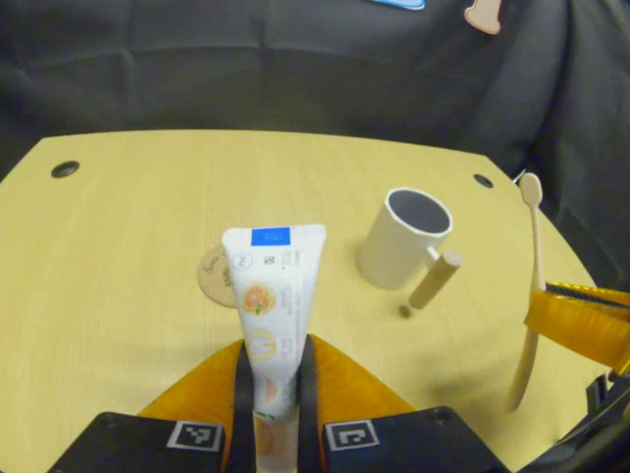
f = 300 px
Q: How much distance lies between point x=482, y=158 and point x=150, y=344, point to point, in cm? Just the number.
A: 102.2
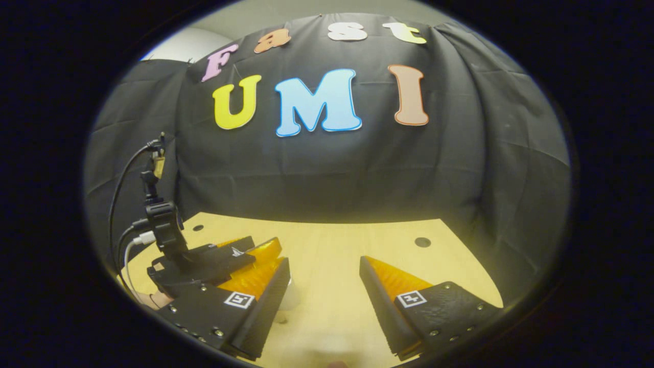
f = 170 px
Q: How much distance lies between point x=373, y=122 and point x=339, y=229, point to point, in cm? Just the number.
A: 44.0
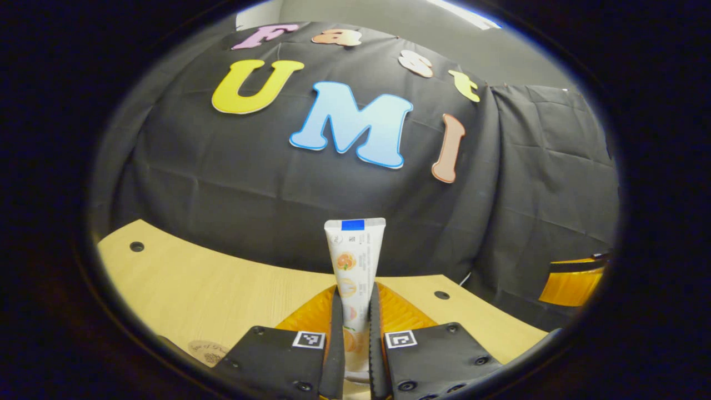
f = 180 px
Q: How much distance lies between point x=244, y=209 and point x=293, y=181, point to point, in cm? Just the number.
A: 21.1
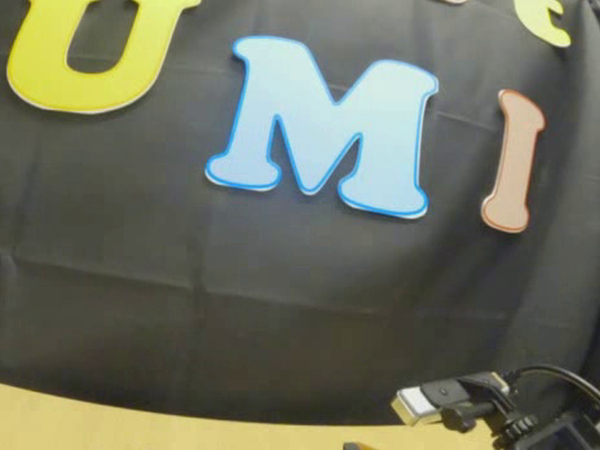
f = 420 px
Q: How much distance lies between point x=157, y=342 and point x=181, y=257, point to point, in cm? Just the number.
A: 17.8
